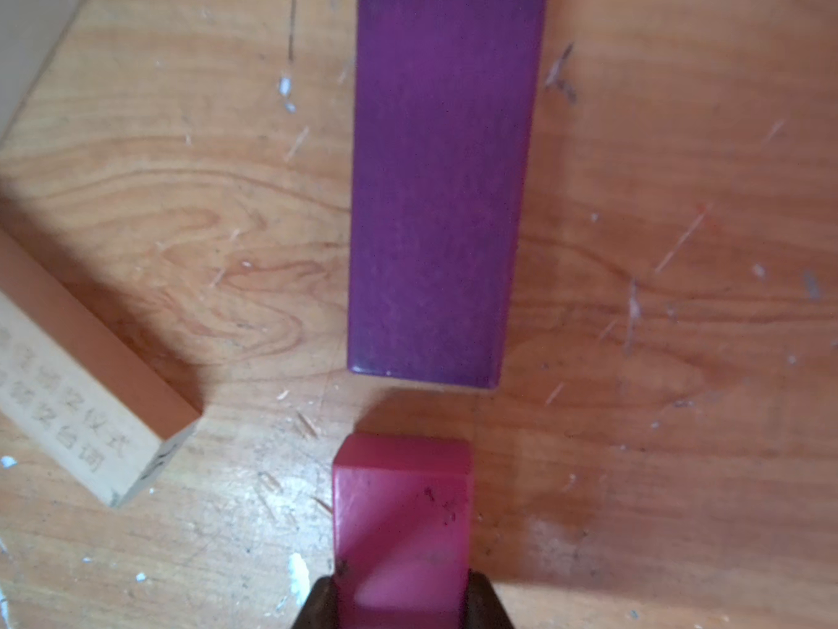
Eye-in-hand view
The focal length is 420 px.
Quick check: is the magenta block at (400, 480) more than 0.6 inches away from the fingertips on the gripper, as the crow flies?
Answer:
Yes.
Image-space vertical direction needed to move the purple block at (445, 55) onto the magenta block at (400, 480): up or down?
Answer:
Down.
